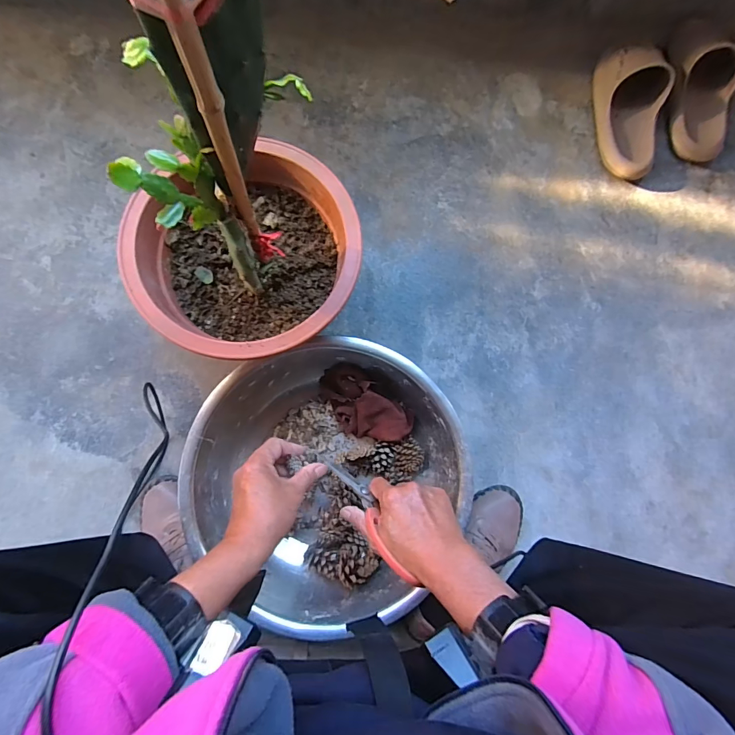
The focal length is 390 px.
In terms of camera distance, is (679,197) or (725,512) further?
(679,197)

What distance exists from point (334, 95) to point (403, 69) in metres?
0.136

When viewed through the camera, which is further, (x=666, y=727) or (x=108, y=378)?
(x=108, y=378)

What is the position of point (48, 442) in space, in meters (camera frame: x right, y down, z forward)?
(-0.479, 0.113, 0.594)

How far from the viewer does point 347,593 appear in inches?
21.40

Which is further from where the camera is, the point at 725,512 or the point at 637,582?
the point at 725,512

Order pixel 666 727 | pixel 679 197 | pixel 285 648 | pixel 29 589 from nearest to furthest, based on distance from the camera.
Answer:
pixel 666 727 < pixel 29 589 < pixel 285 648 < pixel 679 197

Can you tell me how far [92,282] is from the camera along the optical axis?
25.09 inches

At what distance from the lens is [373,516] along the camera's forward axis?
16.61 inches

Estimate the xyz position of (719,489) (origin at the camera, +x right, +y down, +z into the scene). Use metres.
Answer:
(0.571, 0.198, 0.640)

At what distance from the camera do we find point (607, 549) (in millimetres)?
621

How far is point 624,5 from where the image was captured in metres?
0.704

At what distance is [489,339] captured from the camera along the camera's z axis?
0.667 metres

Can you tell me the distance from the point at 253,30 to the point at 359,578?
0.579 m

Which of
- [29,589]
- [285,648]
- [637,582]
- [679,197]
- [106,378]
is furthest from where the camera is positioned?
[679,197]

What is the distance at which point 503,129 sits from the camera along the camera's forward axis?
71.4cm

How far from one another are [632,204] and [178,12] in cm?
76.4

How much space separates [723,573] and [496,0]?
105.5cm

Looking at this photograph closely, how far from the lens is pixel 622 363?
0.664m

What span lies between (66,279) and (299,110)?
19.90 inches

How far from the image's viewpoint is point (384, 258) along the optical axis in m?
0.683

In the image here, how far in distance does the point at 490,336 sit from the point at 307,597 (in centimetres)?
48.3

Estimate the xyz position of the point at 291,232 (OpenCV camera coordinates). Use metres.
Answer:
(-0.105, -0.186, 0.544)
